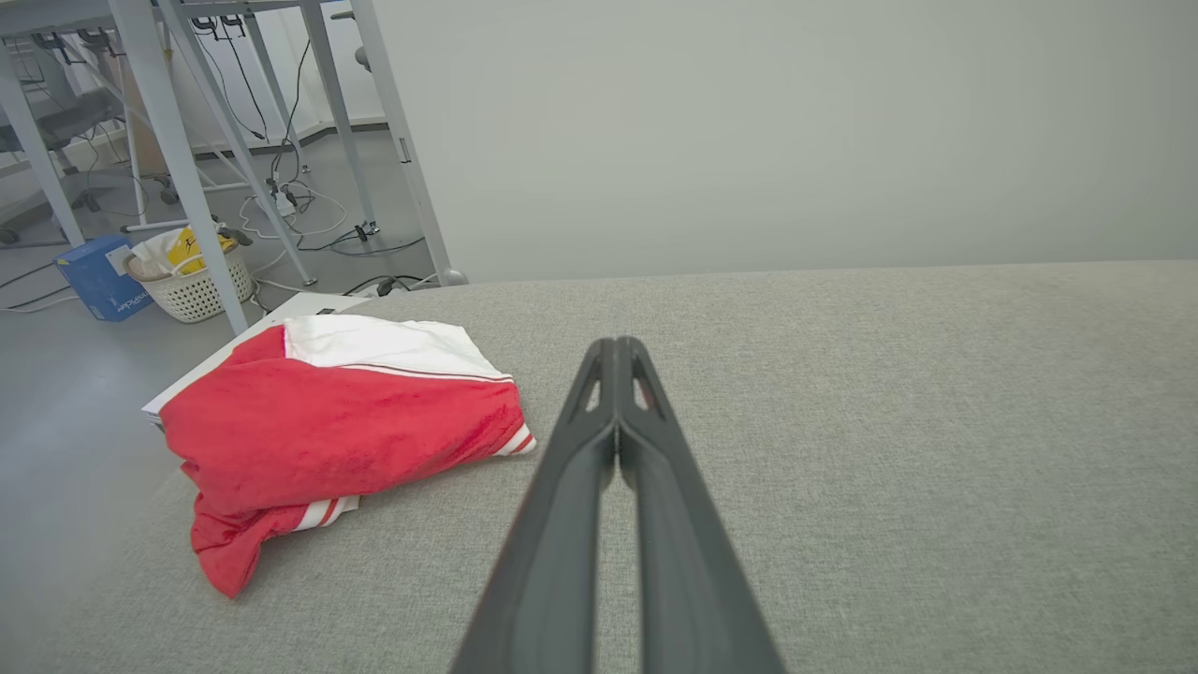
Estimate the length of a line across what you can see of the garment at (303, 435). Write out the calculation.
Physical span: about 18.6 cm
Endpoints: (198, 488), (477, 350)
Span in pixels = sqrt((477 - 198)^2 + (488 - 350)^2) = 311 px
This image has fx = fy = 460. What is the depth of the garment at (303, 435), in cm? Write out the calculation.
Distance = focal length * physical span / span in pixels = 460 * 18.6 / 311 = 27.5 cm
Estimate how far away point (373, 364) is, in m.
0.303
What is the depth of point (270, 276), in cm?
135.6
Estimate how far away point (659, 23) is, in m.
0.524
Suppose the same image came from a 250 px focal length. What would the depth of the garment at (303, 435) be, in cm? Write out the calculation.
Distance = focal length * physical span / span in pixels = 250 * 18.6 / 311 = 15.0 cm
